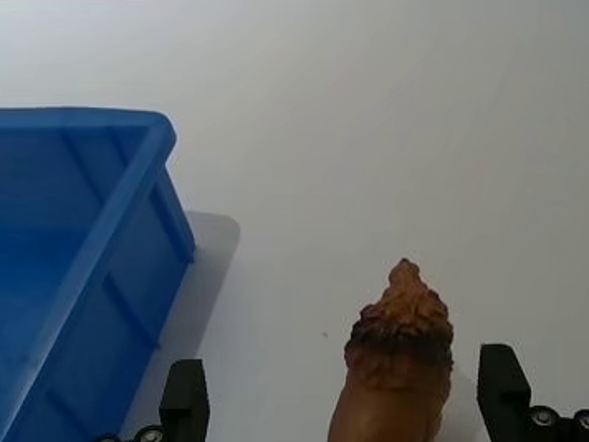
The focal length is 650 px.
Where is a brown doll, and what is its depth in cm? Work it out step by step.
Pixel: (397, 351)
Endpoints: (346, 382), (441, 412)
Apparent span = √((441 - 346)² + (412 - 382)²) = 100 px
Actual span ≈ 3.0 cm
Depth = focal length · actual span / apparent span = 650 · 3.0 / 100 = 19.5 cm
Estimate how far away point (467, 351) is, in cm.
24.9
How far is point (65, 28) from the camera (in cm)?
48.2
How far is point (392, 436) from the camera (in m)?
0.19
